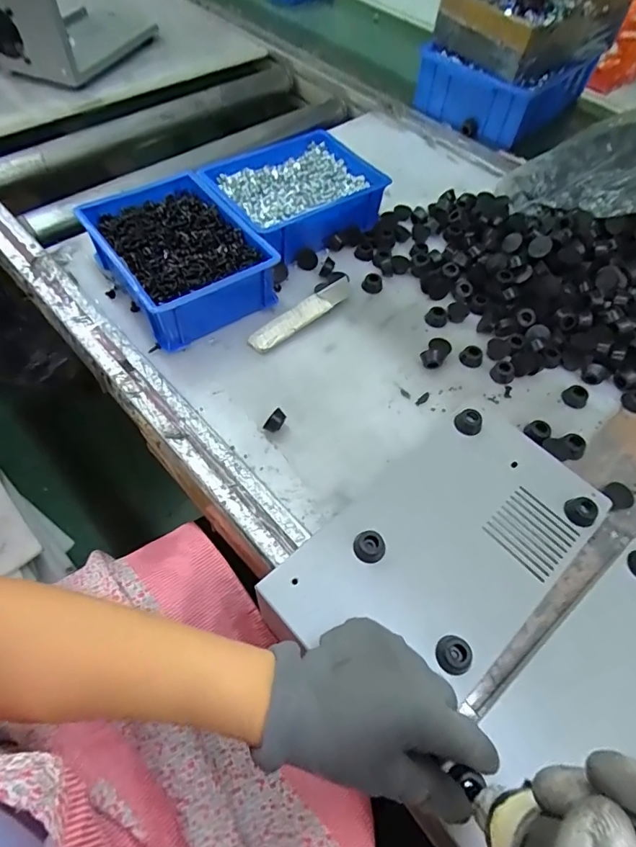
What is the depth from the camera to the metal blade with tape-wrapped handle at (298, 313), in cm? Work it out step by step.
Edges: (254, 349), (348, 280)
Physical size across the line of sight ≈ 13.0 cm
Size in pixels = √((348 − 254)² + (349 − 280)²) = 117 px
Focal length ≈ 470 px
Depth = focal length × physical size / size in pixels = 470 × 13.0 / 117 = 52.2 cm
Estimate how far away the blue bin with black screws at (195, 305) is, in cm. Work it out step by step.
Edges: (147, 185), (221, 328)
Physical size across the line of sight ≈ 18.0 cm
Size in pixels = √((221 − 147)² + (328 − 185)²) = 161 px
Depth = focal length × physical size / size in pixels = 470 × 18.0 / 161 = 52.5 cm
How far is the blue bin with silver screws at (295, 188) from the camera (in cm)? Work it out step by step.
Edges: (201, 174), (390, 181)
Physical size across the line of sight ≈ 24.1 cm
Size in pixels = √((390 − 201)² + (181 − 174)²) = 189 px
Depth = focal length × physical size / size in pixels = 470 × 24.1 / 189 = 59.9 cm
